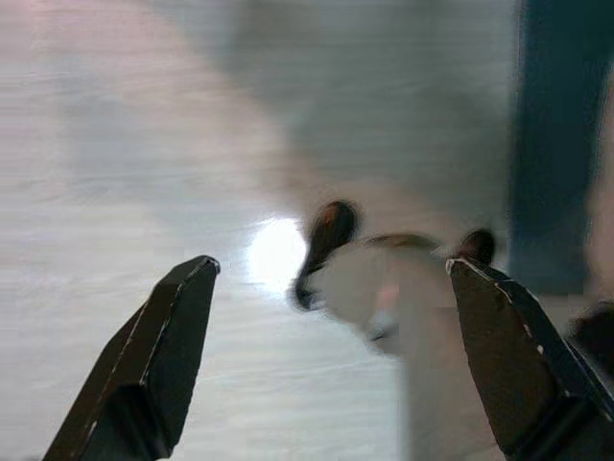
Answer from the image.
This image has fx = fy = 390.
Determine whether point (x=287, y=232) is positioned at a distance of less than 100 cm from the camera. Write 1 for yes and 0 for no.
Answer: 1
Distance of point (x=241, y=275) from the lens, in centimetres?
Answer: 66.1 cm.
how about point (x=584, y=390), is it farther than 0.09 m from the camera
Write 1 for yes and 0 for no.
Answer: 0
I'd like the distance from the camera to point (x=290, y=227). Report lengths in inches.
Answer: 25.6 in.
